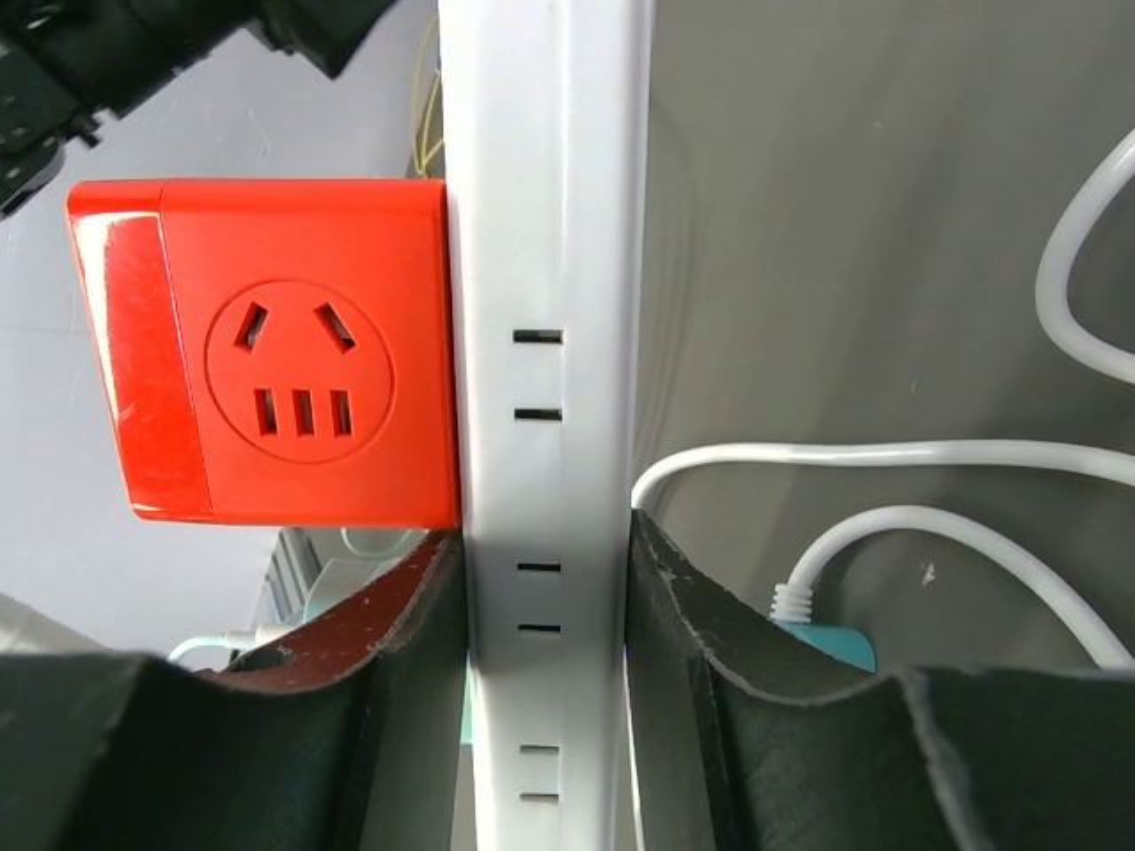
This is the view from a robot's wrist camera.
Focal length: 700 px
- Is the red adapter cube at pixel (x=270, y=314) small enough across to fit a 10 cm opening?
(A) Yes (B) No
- A
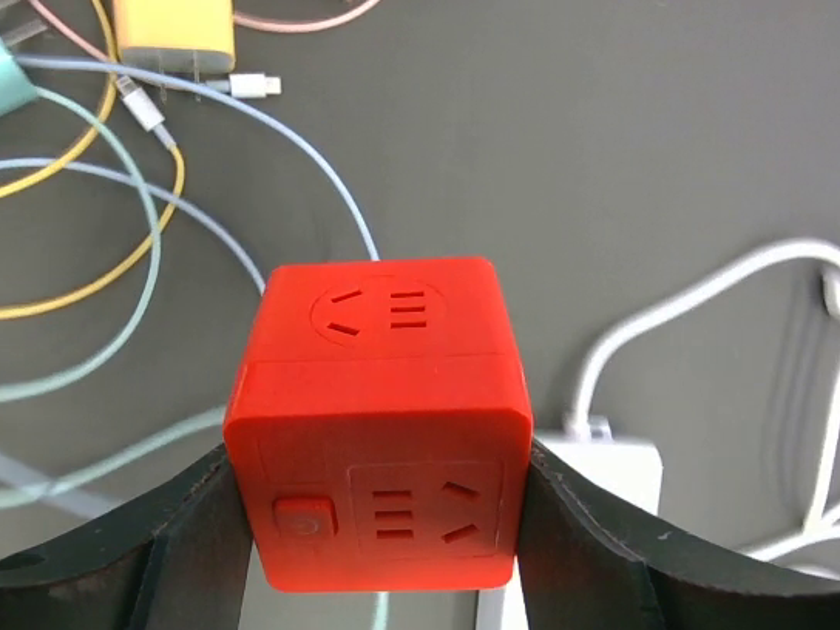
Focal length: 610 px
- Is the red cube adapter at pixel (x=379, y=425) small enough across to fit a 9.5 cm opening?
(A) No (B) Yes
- B
